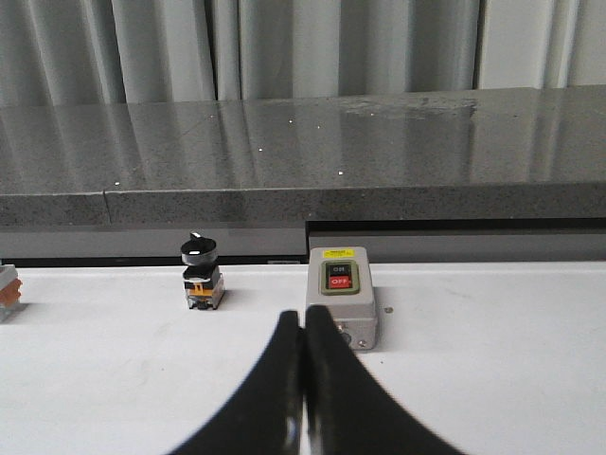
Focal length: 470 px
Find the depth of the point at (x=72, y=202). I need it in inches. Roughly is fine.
21 inches.
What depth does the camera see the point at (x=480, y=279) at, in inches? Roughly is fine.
I'd say 19 inches.
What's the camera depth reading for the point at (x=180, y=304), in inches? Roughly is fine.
It's about 19 inches away.
